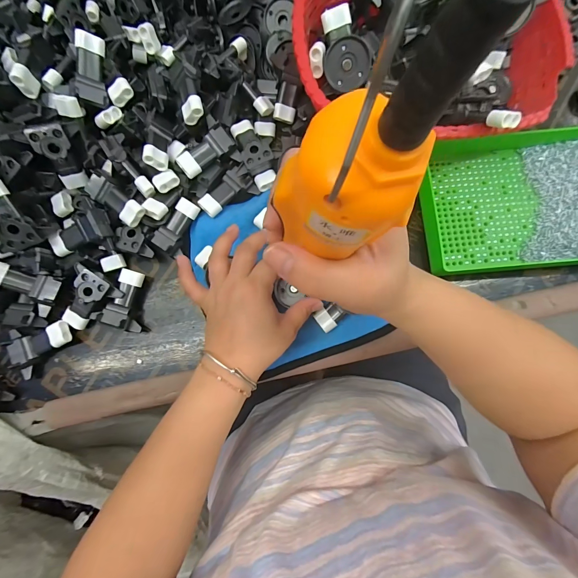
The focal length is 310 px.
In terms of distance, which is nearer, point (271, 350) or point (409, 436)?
point (271, 350)

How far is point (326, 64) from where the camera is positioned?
11.39 inches

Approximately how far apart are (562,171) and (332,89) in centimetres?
27.2

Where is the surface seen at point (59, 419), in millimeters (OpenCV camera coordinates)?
(-248, 141, 332)

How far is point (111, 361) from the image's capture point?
339mm

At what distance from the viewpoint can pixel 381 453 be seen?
0.284 metres

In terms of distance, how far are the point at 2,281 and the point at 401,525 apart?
1.344 feet

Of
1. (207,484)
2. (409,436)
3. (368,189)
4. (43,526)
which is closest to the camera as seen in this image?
(368,189)

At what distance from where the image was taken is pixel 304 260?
0.139 meters

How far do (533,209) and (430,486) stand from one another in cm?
31.1

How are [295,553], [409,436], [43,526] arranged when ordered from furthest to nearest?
[43,526]
[409,436]
[295,553]

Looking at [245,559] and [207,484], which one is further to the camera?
[207,484]

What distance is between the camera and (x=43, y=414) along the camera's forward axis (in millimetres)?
331

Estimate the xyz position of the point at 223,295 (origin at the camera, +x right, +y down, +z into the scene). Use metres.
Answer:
(-0.058, 0.005, 0.271)

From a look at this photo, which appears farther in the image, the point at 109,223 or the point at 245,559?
the point at 109,223

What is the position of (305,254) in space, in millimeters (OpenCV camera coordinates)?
(8, -16, 139)

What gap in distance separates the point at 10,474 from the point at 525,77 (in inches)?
27.82

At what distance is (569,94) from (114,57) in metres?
0.534

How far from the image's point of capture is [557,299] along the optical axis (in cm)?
33.3

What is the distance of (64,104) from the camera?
0.965ft

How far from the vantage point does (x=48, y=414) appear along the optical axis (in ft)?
1.085

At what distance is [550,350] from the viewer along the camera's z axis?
0.690 ft
